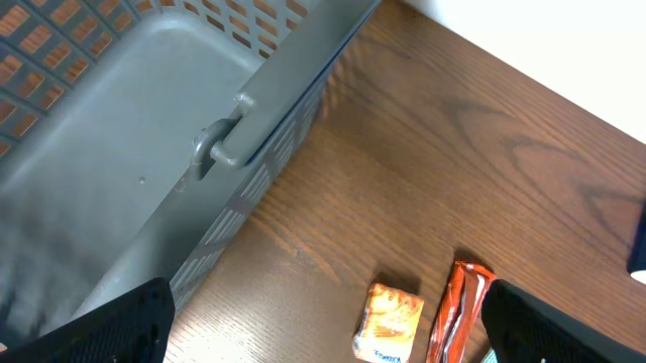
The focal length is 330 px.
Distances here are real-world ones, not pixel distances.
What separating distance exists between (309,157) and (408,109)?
13.7 centimetres

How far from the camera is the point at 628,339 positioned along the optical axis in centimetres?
36.5

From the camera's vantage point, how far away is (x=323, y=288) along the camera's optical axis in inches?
14.07

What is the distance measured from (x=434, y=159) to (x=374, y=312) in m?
0.189

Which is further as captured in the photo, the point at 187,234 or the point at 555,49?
the point at 555,49

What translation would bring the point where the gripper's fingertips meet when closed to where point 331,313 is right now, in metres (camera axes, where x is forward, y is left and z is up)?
(0.258, -0.007, -0.108)

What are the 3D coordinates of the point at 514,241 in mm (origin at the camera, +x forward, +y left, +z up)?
(379, -219, -69)

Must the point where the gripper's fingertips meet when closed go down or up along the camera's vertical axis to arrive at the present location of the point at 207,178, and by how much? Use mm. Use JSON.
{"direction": "up", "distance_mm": 35}

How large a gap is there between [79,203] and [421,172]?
0.360 m

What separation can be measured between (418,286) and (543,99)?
0.290m

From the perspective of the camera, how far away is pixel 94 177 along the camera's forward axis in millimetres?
317

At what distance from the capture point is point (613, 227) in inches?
15.34

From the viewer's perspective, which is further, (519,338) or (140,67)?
(140,67)

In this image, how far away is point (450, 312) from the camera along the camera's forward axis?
13.50 inches

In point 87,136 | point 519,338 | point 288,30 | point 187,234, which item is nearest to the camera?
point 519,338

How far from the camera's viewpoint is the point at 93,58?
31.9 centimetres

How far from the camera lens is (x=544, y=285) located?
0.371 metres

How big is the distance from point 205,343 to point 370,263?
19.4 cm

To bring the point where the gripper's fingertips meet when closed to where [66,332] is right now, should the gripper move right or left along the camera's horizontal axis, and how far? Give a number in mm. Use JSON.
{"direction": "left", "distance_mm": 50}

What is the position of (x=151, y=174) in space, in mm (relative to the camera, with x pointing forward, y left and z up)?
(324, 173, 7)

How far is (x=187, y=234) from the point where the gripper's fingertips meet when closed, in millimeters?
77

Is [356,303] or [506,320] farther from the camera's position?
[356,303]

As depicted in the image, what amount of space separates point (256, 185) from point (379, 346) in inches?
7.84

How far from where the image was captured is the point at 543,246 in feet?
1.248

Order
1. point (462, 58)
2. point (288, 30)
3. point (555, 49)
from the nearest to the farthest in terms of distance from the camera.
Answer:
point (288, 30) < point (555, 49) < point (462, 58)

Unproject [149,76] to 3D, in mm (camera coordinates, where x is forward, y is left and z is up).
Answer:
(342, 185, 111)

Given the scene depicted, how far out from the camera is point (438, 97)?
41.0 centimetres
